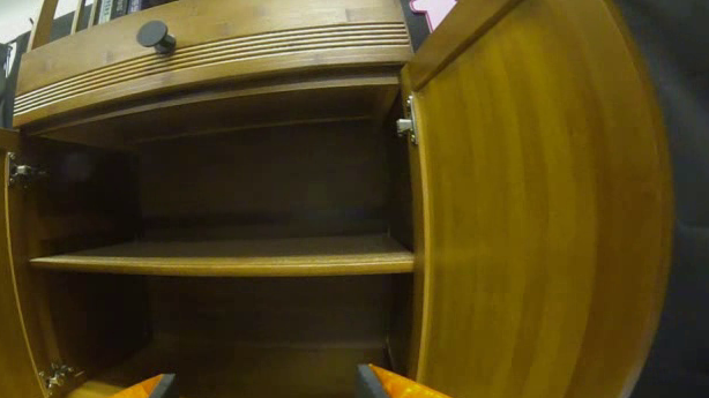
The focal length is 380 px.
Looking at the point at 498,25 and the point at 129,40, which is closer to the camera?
the point at 498,25

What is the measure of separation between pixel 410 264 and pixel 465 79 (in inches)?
9.88

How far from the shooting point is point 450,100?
287mm

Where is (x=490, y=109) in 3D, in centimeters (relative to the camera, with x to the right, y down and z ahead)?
(9.2, -6.6, 22.6)

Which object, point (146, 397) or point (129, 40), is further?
point (129, 40)

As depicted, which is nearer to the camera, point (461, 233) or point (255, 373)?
point (461, 233)

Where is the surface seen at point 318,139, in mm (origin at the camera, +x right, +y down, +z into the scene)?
(-75, -148, 795)

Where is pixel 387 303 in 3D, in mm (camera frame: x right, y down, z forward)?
(85, 270, 822)

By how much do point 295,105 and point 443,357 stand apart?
0.399 m

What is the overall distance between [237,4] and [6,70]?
3.778ft

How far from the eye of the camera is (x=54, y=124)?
384 millimetres

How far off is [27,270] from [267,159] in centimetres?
54.7

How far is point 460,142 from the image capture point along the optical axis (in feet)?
0.932

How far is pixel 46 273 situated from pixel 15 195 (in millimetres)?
159

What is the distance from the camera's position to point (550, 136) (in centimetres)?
16.5

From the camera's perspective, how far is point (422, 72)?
13.08 inches

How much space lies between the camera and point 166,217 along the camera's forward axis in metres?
0.760

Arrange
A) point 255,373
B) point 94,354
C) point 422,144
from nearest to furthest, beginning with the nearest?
point 422,144
point 94,354
point 255,373

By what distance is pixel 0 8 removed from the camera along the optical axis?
2.719 feet

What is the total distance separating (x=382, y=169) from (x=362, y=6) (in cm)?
45.7

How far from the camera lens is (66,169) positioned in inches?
19.16

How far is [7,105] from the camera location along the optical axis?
31.56 inches

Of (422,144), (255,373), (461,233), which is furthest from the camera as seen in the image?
(255,373)
